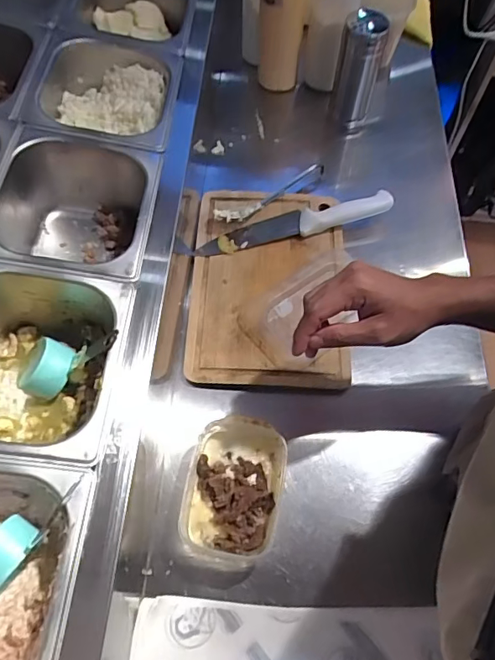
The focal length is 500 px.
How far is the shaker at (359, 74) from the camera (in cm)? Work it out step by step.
Edge pixels: (371, 8), (346, 127)
Physical size: about 18.2 cm
Apparent size = sqrt((371 - 346)^2 + (127 - 8)^2) = 122 px
Distance = focal length * physical size / apparent size = 500 * 18.2 / 122 = 74.6 cm
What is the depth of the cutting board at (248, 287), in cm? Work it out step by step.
Edge pixels: (262, 192), (262, 387)
Physical size: about 25.2 cm
Apparent size = 387 - 192 = 195 px
Distance = focal length * physical size / apparent size = 500 * 25.2 / 195 = 64.6 cm
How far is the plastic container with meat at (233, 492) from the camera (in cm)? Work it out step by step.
Edge pixels: (246, 417), (215, 564)
Physical size: about 15.5 cm
Apparent size = sqrt((246 - 215)^2 + (564 - 417)^2) = 150 px
Distance = focal length * physical size / apparent size = 500 * 15.5 / 150 = 51.7 cm
